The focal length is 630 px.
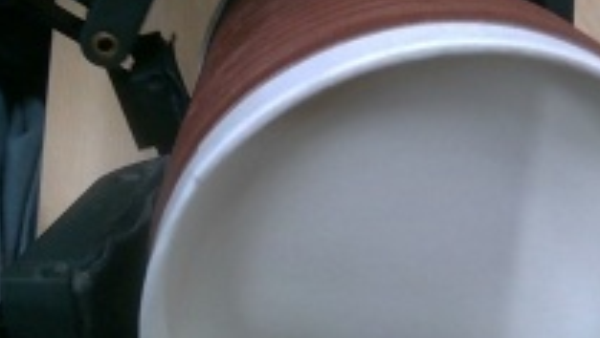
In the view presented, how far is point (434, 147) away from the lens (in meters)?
0.06

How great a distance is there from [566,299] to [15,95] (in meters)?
0.30

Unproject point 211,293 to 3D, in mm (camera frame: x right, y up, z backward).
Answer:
(-9, -13, -66)

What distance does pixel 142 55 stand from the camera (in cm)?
13.4

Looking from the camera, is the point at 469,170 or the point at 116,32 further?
the point at 116,32

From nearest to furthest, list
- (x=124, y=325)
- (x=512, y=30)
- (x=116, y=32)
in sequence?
(x=512, y=30)
(x=124, y=325)
(x=116, y=32)

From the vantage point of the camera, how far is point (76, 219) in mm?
79

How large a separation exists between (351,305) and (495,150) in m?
0.02

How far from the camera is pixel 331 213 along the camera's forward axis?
0.06 m

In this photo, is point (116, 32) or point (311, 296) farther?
point (116, 32)

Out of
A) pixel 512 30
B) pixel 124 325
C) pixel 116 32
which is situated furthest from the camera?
pixel 116 32

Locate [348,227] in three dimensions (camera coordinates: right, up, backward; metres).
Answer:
(0.005, -0.006, -0.063)

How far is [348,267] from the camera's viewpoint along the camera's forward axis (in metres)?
0.07

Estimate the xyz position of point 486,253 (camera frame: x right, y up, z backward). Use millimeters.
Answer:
(19, -9, -64)

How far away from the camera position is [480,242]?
0.207ft

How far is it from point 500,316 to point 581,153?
0.78 inches

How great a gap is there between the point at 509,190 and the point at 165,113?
9.4 cm

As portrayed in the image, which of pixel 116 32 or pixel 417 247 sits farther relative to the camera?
pixel 116 32

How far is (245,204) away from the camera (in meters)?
0.06

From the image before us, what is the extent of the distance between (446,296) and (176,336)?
29 millimetres

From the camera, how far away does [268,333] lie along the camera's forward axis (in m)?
0.07

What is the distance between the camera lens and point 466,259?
0.210 ft

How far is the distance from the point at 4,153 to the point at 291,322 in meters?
0.22
